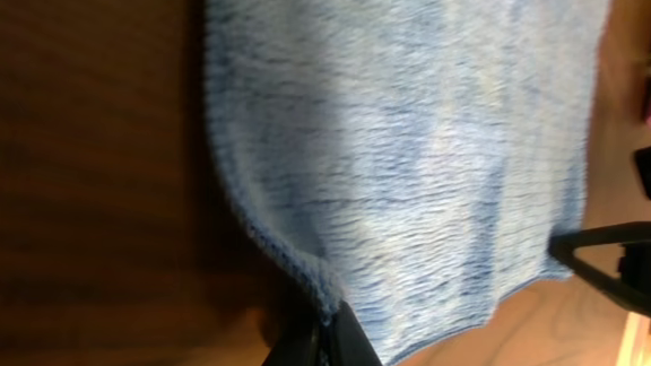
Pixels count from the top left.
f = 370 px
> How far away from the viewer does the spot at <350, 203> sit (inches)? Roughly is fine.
5 inches.
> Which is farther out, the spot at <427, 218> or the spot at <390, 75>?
The spot at <427, 218>.
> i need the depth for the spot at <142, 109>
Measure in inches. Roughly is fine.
3 inches.
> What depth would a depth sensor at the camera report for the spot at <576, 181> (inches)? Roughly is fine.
11 inches.
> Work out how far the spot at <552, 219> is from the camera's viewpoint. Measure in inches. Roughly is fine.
10 inches.
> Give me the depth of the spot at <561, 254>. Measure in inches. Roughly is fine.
10 inches.
